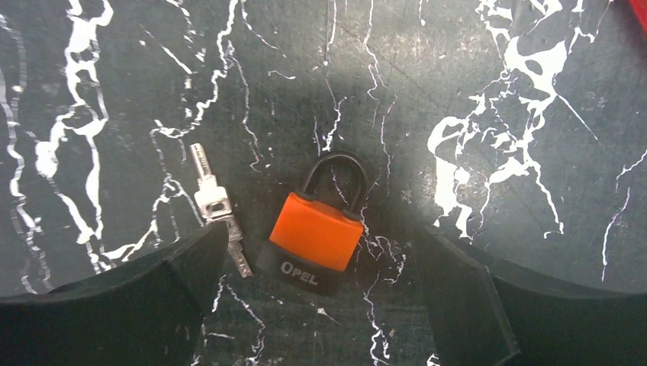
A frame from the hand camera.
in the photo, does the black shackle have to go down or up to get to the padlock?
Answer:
down
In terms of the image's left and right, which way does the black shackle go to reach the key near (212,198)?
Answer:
left
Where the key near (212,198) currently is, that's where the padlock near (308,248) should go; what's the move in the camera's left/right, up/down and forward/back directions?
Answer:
left 0.053 m, up 0.024 m and forward 0.016 m
